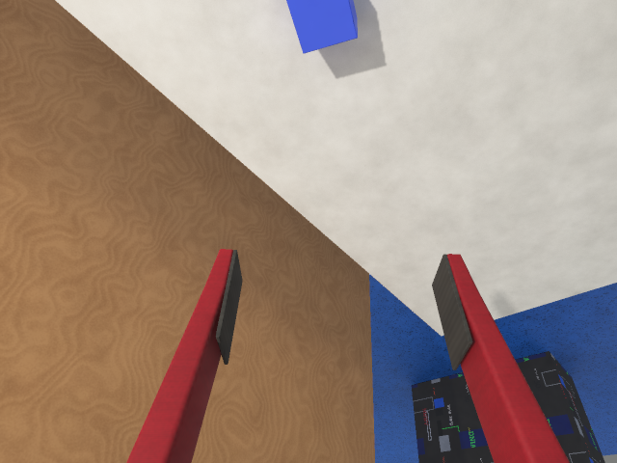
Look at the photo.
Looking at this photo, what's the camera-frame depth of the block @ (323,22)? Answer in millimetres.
I'd say 352 millimetres.

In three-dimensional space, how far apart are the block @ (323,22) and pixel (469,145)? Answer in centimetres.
approx 24.3 centimetres

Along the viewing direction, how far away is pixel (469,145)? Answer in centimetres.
I'd estimate 48.8 centimetres.

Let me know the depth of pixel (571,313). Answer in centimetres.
Looks like 193.2 centimetres.

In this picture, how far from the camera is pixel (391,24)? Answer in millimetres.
It's 397 millimetres away.

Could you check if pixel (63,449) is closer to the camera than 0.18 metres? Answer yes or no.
No.

